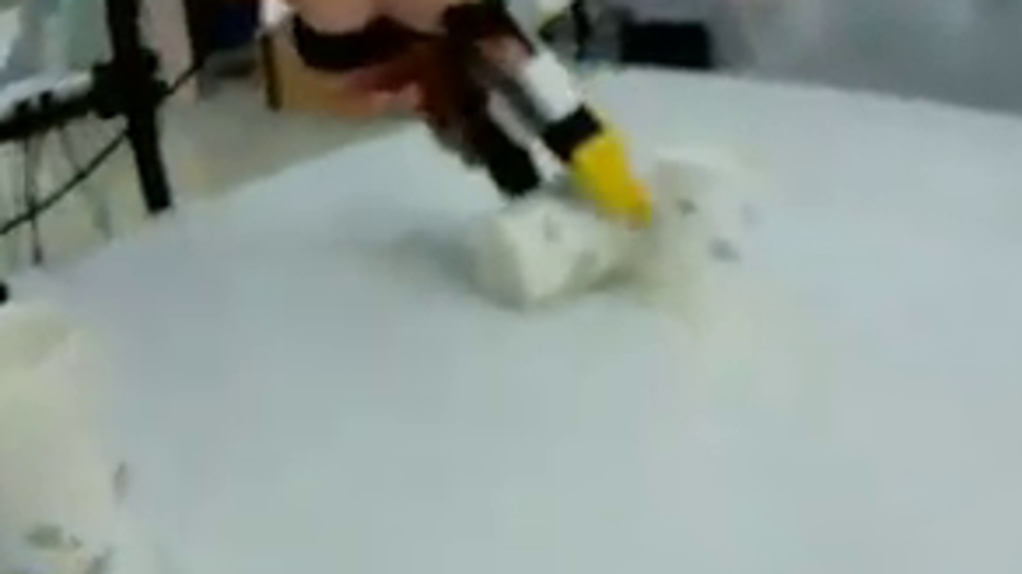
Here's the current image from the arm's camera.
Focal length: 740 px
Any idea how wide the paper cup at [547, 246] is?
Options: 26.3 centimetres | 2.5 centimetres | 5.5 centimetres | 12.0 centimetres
5.5 centimetres
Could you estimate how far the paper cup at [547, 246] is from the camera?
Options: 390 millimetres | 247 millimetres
390 millimetres
